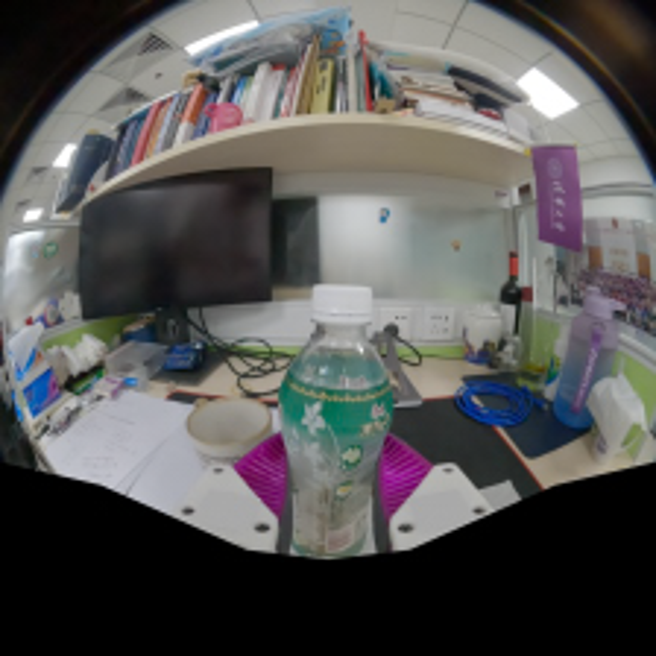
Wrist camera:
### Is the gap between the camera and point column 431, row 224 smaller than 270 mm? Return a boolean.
false

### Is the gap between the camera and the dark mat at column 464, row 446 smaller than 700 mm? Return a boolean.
true

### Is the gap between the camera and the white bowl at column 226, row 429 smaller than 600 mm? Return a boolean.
true

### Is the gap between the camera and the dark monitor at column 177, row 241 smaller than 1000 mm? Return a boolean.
true

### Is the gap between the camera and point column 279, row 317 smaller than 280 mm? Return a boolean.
false

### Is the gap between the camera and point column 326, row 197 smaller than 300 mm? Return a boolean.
false

